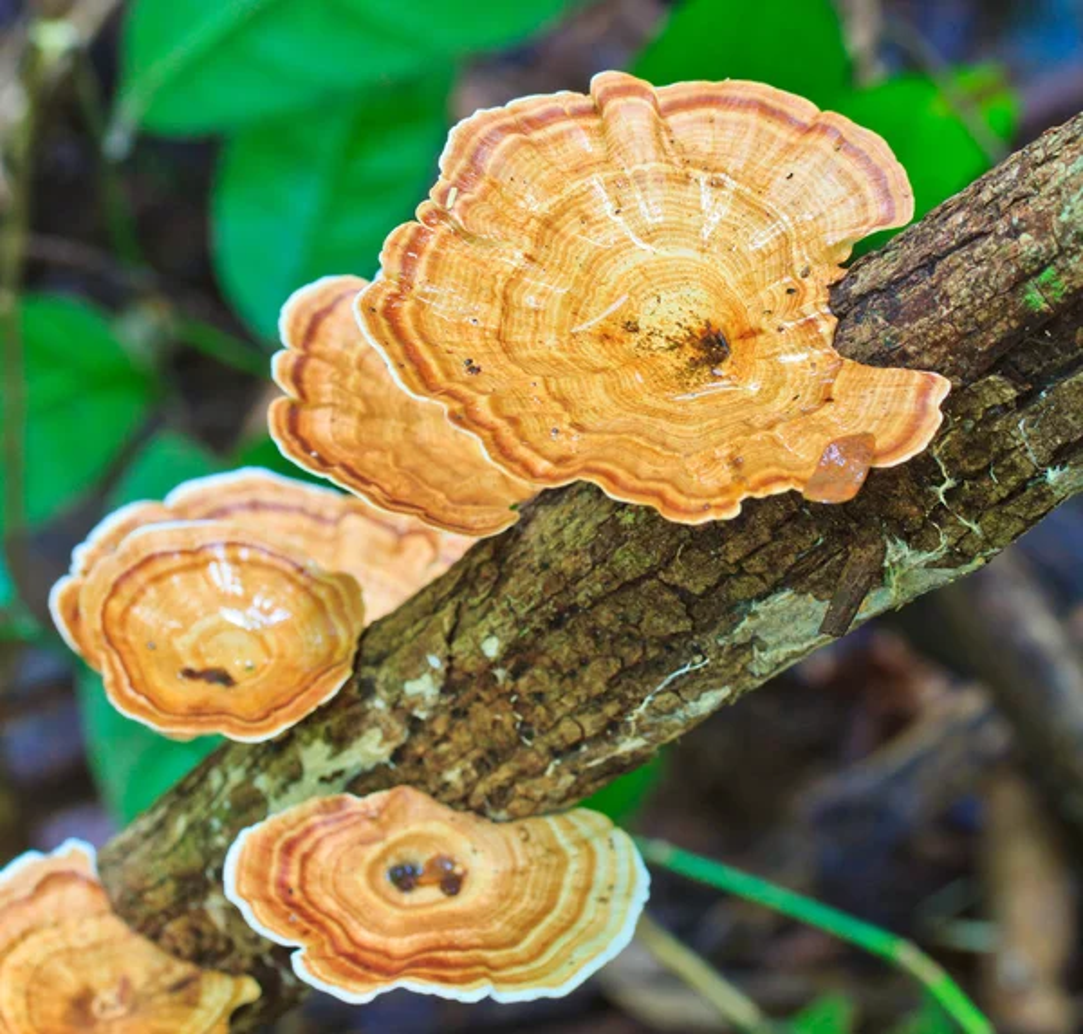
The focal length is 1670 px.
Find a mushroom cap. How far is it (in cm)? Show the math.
Location: (648, 295)
Endpoints: (383, 267), (946, 381)
Size in pixels = sqrt((946 - 383)**2 + (381 - 267)**2) = 574 px
Real size ~ 7.5 cm
Depth = focal length * real size / size in pixels = 1670 * 7.5 / 574 = 21.8 cm
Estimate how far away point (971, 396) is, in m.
0.212
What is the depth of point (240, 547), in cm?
25.9
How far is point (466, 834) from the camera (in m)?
0.255
